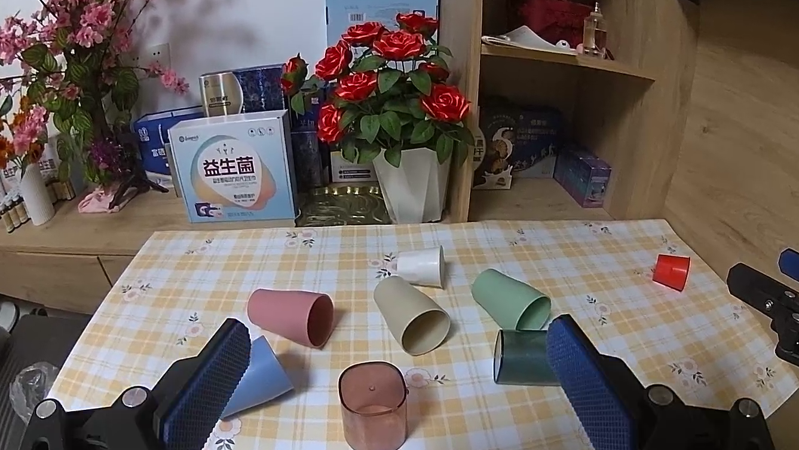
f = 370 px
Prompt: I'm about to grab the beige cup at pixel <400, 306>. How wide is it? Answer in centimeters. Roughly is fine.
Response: 6

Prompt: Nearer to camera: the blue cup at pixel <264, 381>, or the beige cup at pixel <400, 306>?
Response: blue cup

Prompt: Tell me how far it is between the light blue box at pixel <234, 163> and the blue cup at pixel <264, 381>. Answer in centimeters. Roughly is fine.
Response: 52

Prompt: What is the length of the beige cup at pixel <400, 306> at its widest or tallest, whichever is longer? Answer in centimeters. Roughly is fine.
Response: 12

